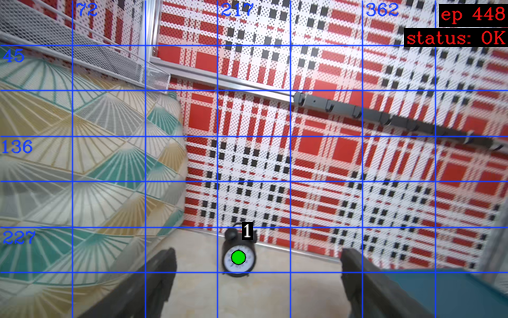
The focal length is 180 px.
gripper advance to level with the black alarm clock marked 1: 23 centimeters
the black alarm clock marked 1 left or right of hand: left
